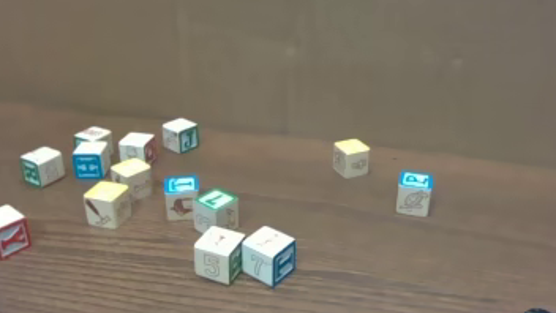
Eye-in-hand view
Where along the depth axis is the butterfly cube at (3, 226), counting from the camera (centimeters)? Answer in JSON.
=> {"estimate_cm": 41.6}
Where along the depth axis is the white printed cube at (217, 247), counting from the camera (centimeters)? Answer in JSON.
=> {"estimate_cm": 39.2}
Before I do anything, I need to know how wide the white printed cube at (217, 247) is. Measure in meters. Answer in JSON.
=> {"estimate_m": 0.035}
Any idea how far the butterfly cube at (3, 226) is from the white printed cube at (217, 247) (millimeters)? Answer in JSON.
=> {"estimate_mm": 178}
